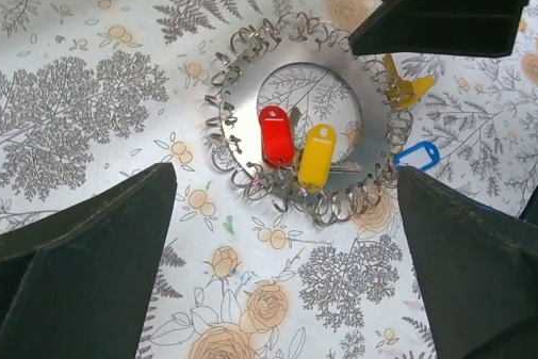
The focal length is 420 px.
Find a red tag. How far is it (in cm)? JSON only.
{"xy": [275, 136], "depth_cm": 29.9}
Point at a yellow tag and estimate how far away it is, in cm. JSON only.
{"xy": [316, 158], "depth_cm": 29.1}
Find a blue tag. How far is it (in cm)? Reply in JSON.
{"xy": [416, 153], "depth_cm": 34.5}
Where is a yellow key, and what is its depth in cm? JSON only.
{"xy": [410, 88], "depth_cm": 34.2}
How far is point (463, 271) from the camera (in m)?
0.094
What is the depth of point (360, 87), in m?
0.348
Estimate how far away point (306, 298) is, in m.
0.277
